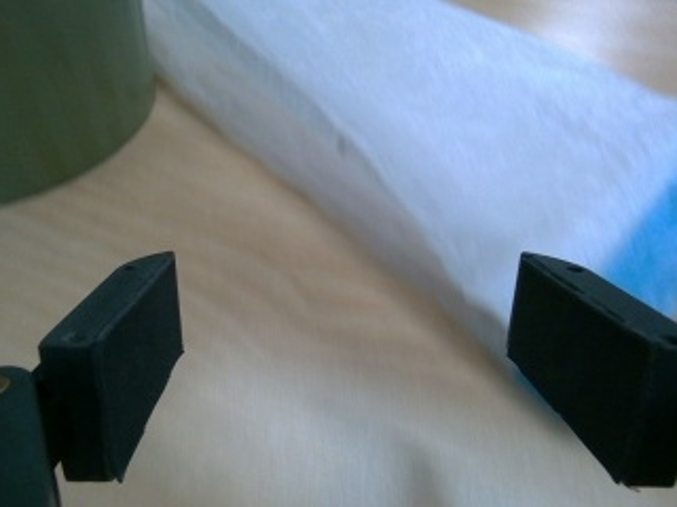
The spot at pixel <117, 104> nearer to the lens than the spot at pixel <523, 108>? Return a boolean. True
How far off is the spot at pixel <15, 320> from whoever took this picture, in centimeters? Approx. 15.2 centimetres
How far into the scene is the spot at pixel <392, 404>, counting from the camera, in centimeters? Approx. 14.4 centimetres
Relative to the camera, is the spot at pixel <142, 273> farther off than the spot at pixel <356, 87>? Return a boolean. False
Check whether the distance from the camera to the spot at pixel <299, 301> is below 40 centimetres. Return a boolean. True
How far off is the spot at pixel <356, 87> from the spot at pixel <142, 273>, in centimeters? Approx. 20.7 centimetres
